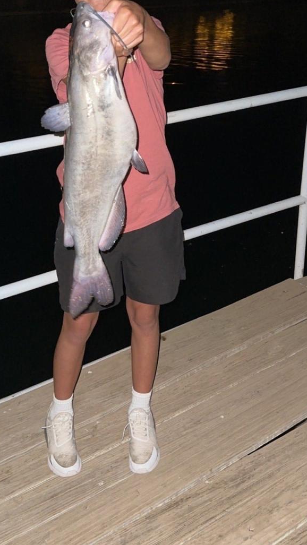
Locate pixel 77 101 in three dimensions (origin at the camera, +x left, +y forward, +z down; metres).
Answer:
(0.21, 1.78, -0.48)

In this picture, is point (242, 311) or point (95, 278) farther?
point (242, 311)

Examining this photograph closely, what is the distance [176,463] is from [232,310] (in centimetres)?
123

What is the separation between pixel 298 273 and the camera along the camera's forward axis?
4046 millimetres

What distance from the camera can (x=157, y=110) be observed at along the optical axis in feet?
7.46

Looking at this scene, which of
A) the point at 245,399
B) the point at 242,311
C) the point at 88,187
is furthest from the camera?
the point at 242,311

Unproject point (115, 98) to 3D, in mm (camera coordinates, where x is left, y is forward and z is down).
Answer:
(106, 1766, -486)

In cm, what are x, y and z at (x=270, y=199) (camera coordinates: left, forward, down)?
(-257, 1413, -162)

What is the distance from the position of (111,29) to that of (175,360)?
192 cm

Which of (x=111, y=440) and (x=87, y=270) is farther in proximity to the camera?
(x=111, y=440)

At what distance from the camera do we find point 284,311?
143 inches

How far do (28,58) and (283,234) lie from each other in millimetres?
24526

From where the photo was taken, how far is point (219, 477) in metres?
2.55

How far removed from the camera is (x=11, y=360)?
7814mm

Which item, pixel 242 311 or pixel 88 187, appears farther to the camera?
pixel 242 311

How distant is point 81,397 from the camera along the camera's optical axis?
118 inches

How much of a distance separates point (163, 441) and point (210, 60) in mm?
30983

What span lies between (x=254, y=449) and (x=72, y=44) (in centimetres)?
177

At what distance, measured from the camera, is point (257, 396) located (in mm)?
2981

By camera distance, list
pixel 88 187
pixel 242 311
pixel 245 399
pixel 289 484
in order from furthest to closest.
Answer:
pixel 242 311 → pixel 245 399 → pixel 289 484 → pixel 88 187

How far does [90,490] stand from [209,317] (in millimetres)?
1349

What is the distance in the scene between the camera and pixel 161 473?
257cm

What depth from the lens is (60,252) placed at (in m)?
2.42
